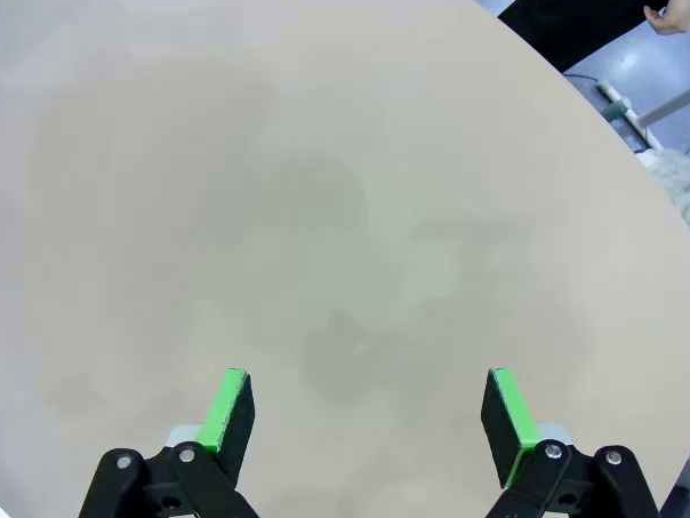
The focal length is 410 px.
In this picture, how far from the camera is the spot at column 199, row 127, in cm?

It's roughly 26.4 centimeters from the lens.

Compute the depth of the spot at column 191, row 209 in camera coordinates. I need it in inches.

I'd say 10.1 inches.

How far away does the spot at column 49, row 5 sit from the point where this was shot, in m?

The camera is 0.260 meters from the spot at column 49, row 5.

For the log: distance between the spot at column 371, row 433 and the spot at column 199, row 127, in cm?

Somewhere around 23.5 centimeters.

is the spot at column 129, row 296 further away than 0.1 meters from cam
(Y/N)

Y

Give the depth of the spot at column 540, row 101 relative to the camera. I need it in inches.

The camera is 12.4 inches from the spot at column 540, row 101.

